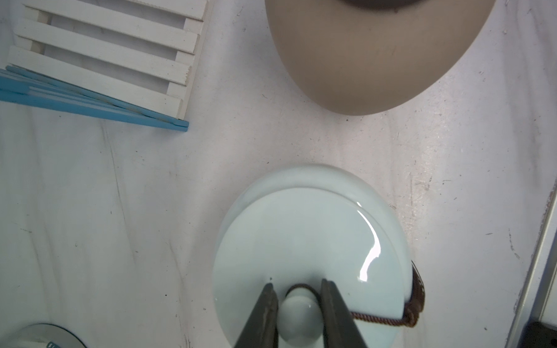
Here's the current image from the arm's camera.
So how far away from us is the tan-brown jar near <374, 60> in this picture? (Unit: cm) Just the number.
9.3
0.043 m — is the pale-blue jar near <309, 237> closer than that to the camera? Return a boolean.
False
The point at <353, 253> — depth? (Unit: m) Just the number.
0.088
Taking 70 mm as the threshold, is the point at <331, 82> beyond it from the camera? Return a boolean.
True
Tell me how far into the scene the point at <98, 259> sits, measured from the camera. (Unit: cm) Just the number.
25.5
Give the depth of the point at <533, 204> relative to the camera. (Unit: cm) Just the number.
17.8
